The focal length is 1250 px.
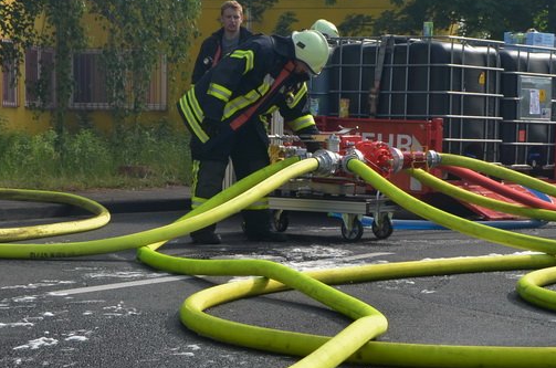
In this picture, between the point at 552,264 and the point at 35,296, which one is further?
the point at 552,264

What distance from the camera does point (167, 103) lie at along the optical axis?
85.1 feet

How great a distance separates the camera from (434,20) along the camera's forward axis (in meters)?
24.1

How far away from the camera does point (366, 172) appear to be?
28.7ft

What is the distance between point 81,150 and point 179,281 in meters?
9.46

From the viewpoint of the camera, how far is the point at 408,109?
12.0 metres

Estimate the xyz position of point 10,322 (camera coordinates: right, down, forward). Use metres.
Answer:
(-1.23, 0.64, 5.83)

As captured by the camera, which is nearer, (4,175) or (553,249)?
(553,249)

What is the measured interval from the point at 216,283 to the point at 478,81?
5.72 meters

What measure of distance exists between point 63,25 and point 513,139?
6885 mm

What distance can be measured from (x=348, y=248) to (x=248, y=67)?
1517 mm

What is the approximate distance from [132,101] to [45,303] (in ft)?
45.8

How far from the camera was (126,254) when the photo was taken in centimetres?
850

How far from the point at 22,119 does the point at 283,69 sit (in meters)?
16.4

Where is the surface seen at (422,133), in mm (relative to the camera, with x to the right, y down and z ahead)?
(1301, -457, 11141)

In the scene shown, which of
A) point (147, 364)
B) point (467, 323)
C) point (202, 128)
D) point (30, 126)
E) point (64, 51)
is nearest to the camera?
point (147, 364)

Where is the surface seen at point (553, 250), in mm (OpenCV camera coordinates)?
(1709, 413, 7679)

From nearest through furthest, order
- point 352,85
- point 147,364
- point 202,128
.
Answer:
point 147,364
point 202,128
point 352,85

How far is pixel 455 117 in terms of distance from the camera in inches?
465

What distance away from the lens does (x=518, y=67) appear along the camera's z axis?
41.4ft

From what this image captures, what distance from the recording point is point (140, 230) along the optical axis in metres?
10.1

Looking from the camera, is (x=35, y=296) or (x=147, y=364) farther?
(x=35, y=296)

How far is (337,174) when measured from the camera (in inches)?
373
